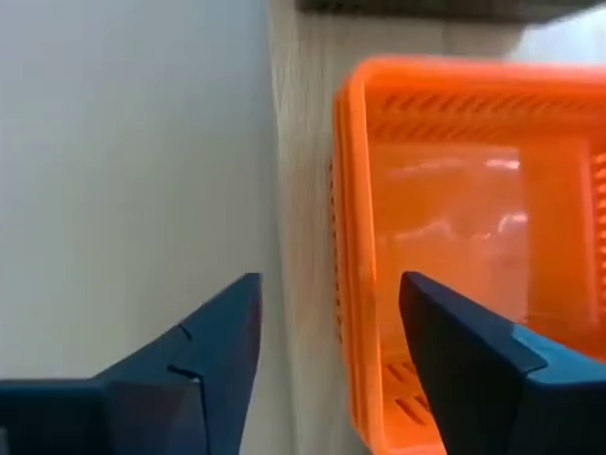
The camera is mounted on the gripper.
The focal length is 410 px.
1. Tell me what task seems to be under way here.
The gripper seems to be lining up to grasp, or letting go of, the basket's side wall.
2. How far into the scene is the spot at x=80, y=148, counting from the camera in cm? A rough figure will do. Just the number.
20
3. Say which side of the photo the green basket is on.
The right side, but it's orange, not green.
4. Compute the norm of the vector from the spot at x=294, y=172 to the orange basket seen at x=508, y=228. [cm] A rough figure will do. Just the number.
12
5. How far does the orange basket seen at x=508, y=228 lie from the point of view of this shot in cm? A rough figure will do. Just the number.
22
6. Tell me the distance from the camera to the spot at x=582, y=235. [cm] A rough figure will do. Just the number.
22
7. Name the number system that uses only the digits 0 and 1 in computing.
Binary
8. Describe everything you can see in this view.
An orange plastic basket with slotted sides sits on a light wood-toned surface, beside a plain pale grey area on the left. Two dark gripper fingers reach in from the bottom, on either side of the basket's left wall. Part of a dark object shows at the top edge.
